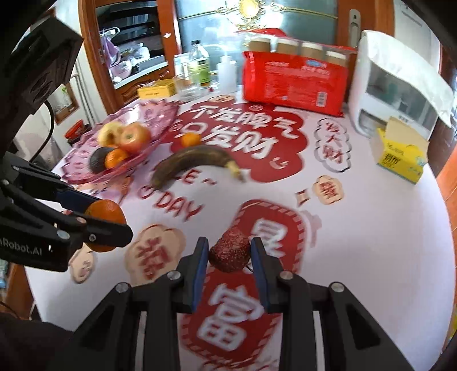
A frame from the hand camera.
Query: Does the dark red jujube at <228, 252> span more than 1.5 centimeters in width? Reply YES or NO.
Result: YES.
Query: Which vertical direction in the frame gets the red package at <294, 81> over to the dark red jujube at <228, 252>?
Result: Down.
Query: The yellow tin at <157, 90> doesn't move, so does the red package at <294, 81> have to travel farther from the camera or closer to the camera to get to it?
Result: Farther.
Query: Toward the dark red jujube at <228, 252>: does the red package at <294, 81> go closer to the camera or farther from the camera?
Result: Closer.
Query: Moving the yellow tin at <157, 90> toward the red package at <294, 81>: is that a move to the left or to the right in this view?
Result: Right.
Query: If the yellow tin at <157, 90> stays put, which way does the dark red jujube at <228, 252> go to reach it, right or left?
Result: Left.
